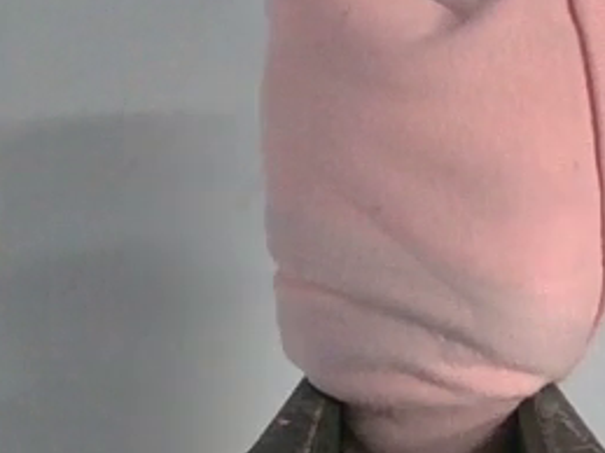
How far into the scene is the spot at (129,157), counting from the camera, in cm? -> 21.8
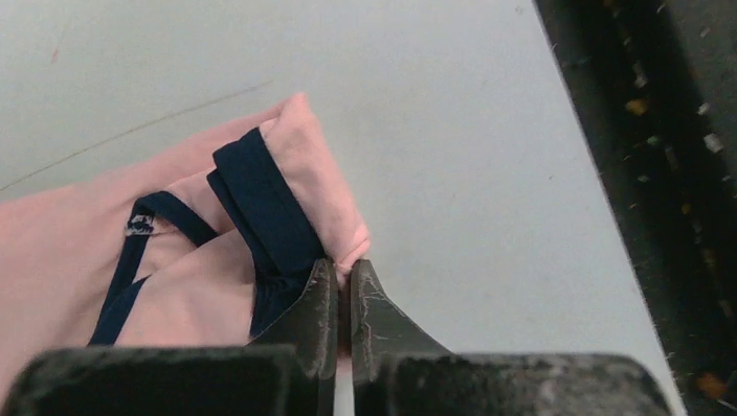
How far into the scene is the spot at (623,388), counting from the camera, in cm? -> 3.3
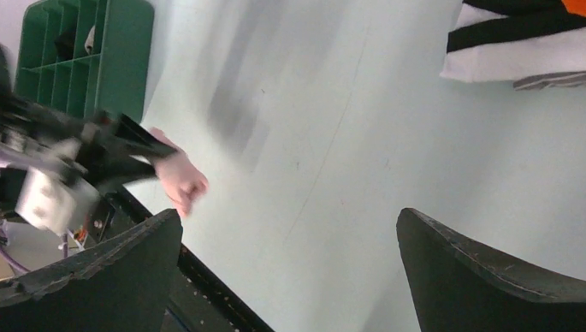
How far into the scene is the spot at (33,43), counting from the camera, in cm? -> 70.6
